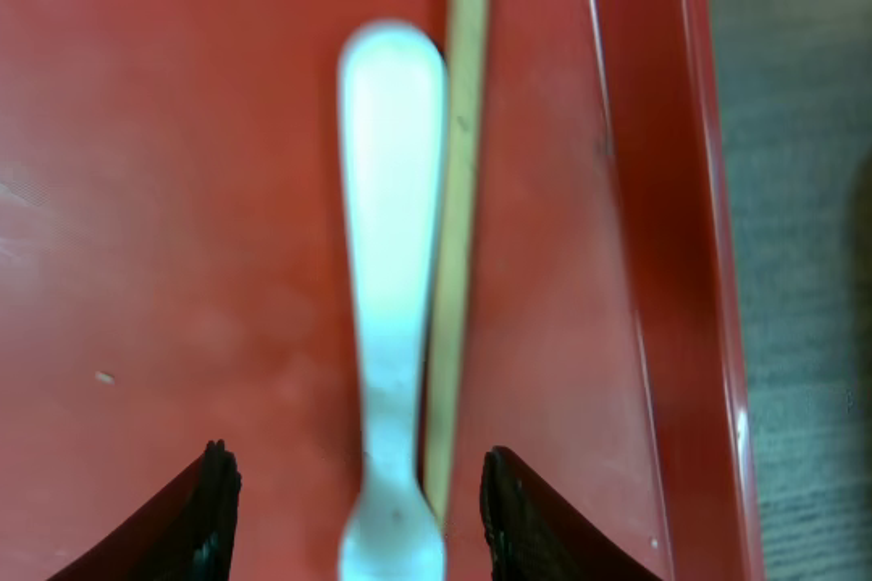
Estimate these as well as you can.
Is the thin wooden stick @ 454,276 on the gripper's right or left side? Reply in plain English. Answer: The thin wooden stick @ 454,276? right.
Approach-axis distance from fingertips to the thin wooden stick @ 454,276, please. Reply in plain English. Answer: Approx. 4.0 cm.
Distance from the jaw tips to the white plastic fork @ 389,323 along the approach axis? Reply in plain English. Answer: Estimated 3.3 cm.
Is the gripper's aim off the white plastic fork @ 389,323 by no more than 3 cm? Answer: Yes.
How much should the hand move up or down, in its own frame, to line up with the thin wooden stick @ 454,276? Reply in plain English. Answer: Move the gripper 2.2 cm up.
